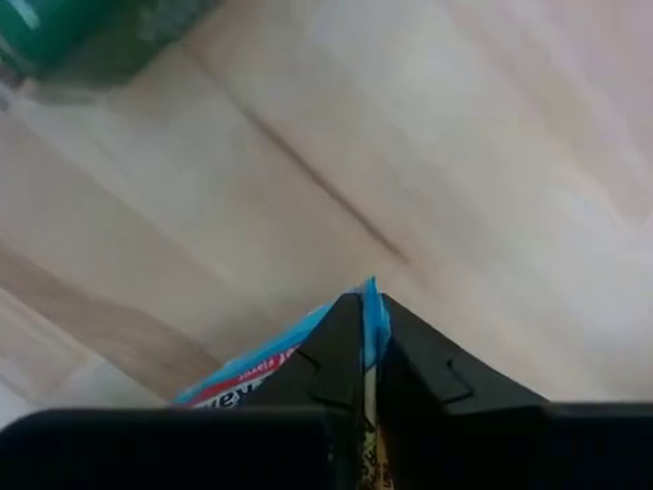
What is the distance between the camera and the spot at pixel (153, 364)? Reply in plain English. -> 140 mm.
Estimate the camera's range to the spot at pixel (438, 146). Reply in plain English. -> About 118 mm from the camera.
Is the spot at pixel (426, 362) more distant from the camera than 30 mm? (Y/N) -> Y
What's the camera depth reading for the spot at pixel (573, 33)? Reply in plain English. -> 108 mm from the camera.
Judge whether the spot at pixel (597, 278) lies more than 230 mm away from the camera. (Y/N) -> N
